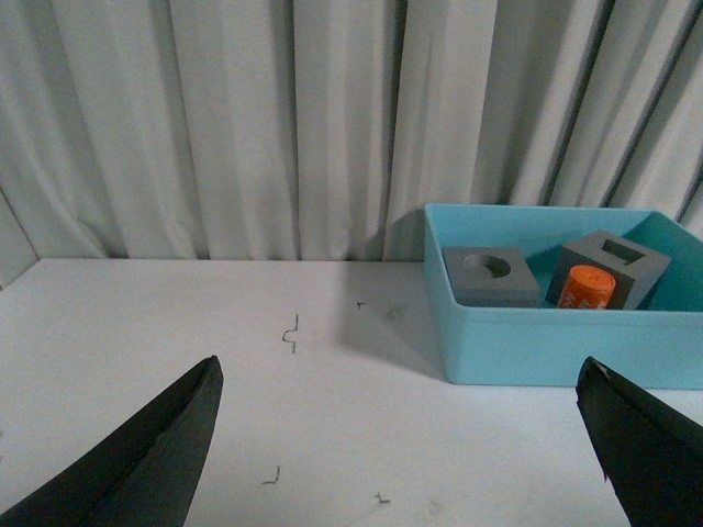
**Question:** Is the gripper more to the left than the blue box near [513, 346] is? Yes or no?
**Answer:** yes

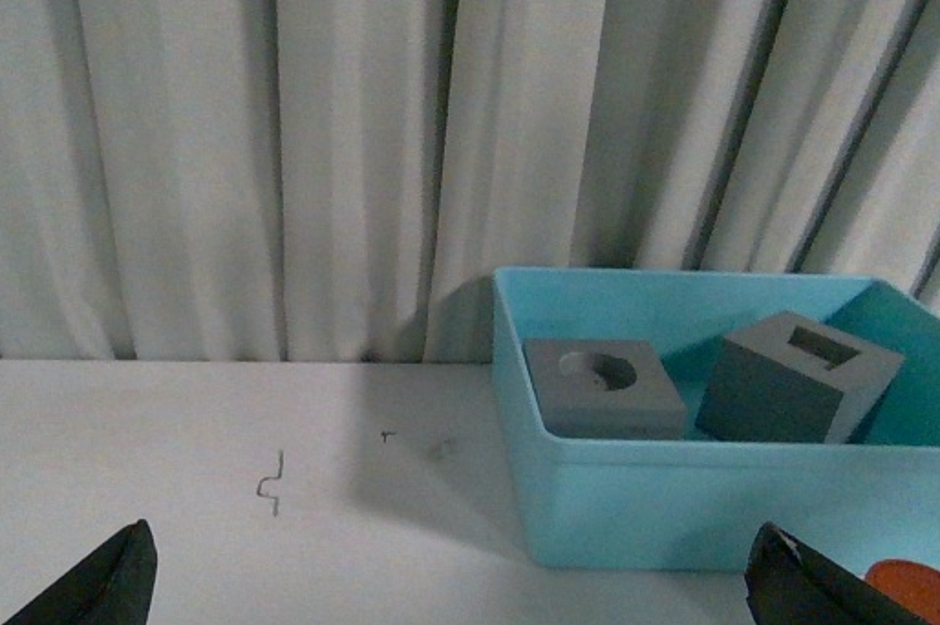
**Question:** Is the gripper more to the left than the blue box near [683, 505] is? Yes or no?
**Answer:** yes

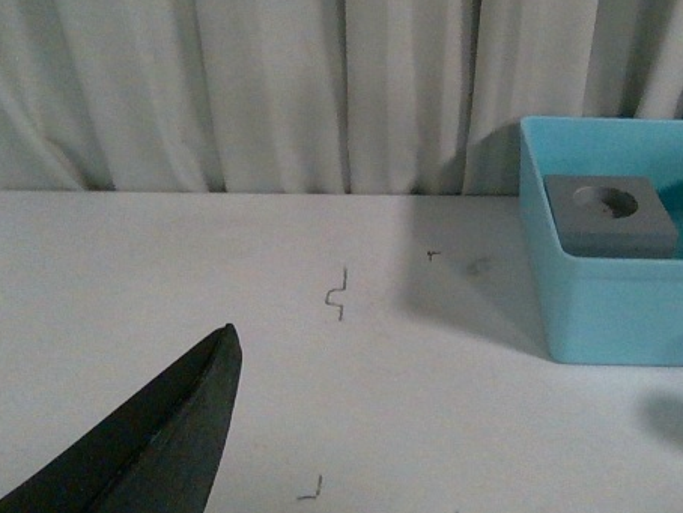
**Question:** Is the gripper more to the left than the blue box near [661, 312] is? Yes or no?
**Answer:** yes

